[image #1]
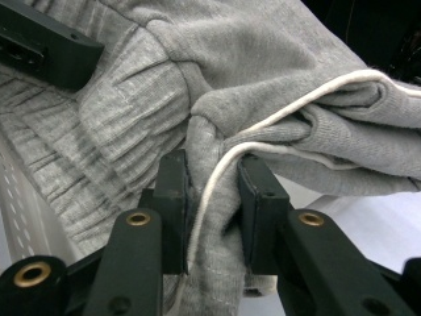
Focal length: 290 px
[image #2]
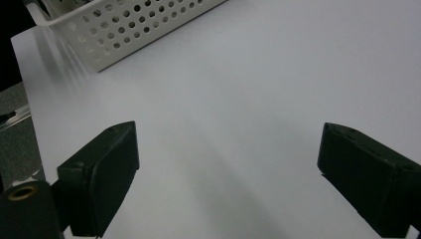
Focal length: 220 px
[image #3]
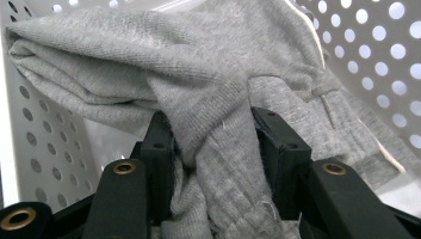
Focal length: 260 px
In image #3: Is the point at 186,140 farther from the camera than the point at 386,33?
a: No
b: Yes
a
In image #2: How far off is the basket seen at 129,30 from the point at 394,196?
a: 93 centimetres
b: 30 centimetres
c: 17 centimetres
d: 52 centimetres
b
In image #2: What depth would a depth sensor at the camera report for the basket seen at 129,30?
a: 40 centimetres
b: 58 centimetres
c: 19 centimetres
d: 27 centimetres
d
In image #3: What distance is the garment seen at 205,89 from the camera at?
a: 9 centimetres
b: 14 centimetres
a
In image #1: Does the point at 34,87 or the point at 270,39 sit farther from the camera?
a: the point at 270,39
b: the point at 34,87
b
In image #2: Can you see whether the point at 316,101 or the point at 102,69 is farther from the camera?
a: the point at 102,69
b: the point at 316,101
a
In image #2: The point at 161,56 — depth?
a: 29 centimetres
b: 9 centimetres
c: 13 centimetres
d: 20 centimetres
a
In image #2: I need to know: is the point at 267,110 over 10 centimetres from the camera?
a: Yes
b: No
a
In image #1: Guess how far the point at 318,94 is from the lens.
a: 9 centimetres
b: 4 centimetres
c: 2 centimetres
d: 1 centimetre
a
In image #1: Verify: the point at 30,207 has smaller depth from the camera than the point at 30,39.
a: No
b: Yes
a
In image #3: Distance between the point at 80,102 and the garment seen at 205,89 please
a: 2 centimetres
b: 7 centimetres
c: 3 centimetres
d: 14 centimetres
b
